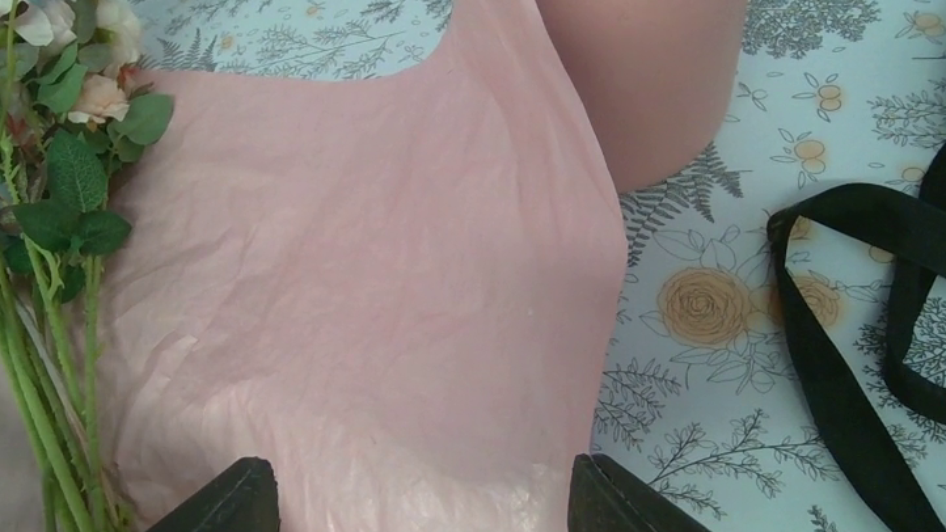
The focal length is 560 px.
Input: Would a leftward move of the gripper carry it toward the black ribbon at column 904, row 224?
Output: No.
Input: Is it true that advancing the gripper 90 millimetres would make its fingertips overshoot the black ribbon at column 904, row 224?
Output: No.
